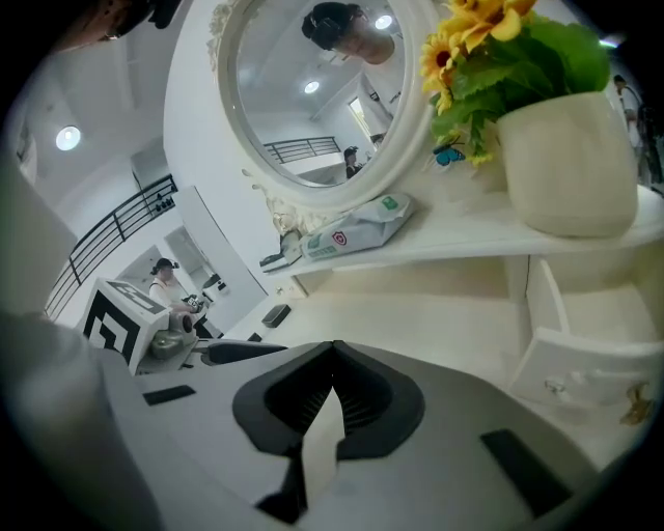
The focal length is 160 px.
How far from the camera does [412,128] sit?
0.461ft

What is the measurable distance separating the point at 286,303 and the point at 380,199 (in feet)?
1.184

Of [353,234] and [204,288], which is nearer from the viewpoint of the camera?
[353,234]

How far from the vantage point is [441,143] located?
0.127 m

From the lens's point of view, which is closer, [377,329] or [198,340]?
[198,340]

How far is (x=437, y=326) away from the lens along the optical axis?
0.148 m

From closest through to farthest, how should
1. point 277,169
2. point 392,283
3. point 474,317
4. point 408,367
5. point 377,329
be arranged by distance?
point 408,367 < point 474,317 < point 377,329 < point 392,283 < point 277,169

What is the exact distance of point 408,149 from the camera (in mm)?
162

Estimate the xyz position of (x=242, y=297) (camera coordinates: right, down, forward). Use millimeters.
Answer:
(-946, 337, 1489)

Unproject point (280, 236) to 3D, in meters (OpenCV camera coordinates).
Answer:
(-0.130, -0.069, 0.375)

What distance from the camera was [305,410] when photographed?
0.068 meters

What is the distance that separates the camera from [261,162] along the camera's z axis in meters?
0.360

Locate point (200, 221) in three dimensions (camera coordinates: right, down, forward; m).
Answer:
(-1.249, -0.412, 1.197)

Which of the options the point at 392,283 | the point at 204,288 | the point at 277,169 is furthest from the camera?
the point at 204,288

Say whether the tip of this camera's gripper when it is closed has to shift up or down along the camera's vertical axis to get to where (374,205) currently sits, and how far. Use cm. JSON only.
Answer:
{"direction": "up", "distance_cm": 12.1}

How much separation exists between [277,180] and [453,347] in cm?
45.6

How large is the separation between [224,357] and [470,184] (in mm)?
347

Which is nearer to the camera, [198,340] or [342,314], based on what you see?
[198,340]

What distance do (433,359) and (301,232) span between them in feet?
1.302

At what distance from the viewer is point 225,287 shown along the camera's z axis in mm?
2188

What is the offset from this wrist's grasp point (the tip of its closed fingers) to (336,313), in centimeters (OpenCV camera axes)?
(1.4, 3.4, 16.5)

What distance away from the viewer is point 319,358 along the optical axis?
0.275 ft

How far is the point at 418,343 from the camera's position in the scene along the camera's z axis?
0.144 meters

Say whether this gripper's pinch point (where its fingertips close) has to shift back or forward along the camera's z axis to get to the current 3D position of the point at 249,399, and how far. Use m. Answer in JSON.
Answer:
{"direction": "back", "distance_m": 0.063}

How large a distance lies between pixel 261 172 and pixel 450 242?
44.3cm

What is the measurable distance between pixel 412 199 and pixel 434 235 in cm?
10.1

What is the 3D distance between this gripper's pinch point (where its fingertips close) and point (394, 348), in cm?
9.8
